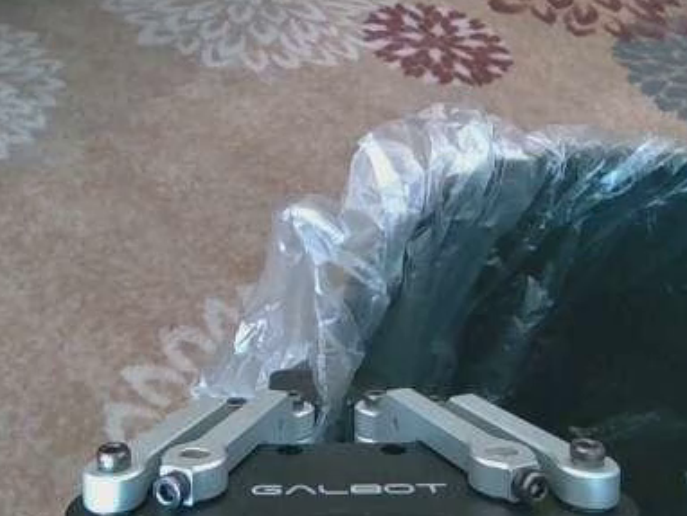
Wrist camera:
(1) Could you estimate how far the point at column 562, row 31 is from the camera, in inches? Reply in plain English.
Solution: Around 43.1 inches.
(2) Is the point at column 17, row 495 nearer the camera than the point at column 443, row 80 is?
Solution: Yes.
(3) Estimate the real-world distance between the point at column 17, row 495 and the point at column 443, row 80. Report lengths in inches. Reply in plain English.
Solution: Roughly 28.0 inches in a straight line.
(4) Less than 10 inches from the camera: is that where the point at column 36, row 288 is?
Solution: No.
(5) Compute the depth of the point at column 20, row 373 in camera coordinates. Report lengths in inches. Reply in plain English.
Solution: Its depth is about 22.3 inches.
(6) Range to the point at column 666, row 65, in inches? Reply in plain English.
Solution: Roughly 42.3 inches.
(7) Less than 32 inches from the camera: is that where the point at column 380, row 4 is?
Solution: No.
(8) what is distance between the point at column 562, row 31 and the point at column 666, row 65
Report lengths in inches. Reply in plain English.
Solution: 6.2 inches
